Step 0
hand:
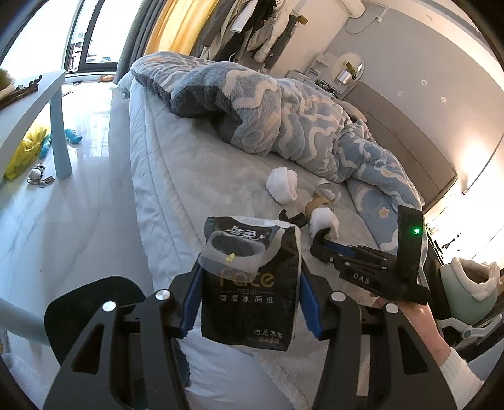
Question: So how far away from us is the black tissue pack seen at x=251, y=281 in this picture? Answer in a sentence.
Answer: Relative to the camera, the black tissue pack seen at x=251, y=281 sits at a depth of 10 centimetres.

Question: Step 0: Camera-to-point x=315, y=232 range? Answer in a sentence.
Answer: The z-distance from the camera to point x=315, y=232 is 27 centimetres.

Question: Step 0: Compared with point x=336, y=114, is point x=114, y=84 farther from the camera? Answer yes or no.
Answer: yes

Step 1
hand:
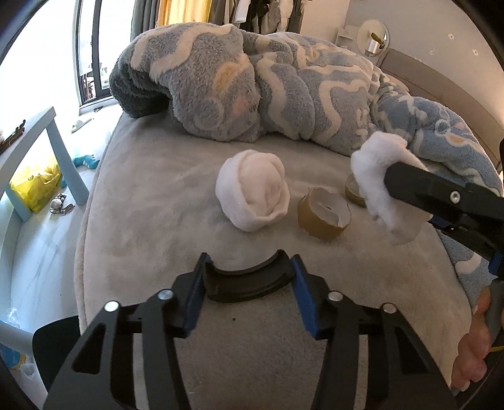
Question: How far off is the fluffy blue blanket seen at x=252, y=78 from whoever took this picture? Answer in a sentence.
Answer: By my estimate, the fluffy blue blanket seen at x=252, y=78 is 18 centimetres from the camera.

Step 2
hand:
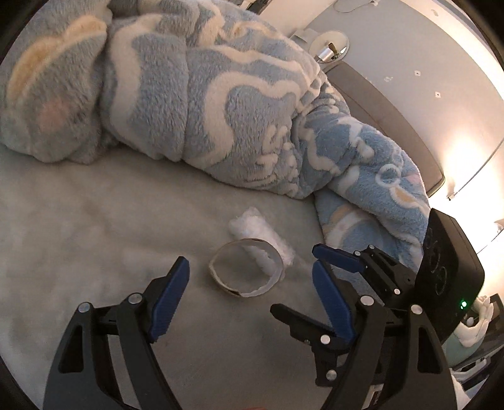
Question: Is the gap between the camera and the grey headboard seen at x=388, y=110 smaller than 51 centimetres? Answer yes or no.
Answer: no

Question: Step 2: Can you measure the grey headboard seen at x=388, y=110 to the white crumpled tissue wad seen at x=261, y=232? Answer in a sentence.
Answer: The real-world distance between the grey headboard seen at x=388, y=110 and the white crumpled tissue wad seen at x=261, y=232 is approximately 184 centimetres.

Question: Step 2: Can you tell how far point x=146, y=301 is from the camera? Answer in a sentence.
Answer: The picture puts point x=146, y=301 at a depth of 7 centimetres.

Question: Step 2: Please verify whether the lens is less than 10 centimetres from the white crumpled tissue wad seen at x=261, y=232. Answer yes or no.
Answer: no

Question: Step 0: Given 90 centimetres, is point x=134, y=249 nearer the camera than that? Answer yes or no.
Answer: yes

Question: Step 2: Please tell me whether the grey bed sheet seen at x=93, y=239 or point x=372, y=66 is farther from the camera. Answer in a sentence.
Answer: Looking at the grey bed sheet seen at x=93, y=239 and point x=372, y=66, the one further back is point x=372, y=66.

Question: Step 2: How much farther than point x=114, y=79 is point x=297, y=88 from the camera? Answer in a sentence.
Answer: Relative to point x=114, y=79, point x=297, y=88 is further back by 12 centimetres.

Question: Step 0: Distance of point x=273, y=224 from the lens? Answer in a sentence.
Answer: In camera coordinates, point x=273, y=224 has a depth of 11 centimetres.

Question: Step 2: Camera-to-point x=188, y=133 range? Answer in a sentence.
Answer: Point x=188, y=133 sits 13 centimetres from the camera.

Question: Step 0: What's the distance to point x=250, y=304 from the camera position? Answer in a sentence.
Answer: The picture puts point x=250, y=304 at a depth of 9 centimetres.

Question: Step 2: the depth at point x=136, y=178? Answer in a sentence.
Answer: Point x=136, y=178 sits 15 centimetres from the camera.

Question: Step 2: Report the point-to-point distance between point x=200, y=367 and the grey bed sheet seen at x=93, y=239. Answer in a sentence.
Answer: The segment joining point x=200, y=367 and the grey bed sheet seen at x=93, y=239 has a length of 11 centimetres.

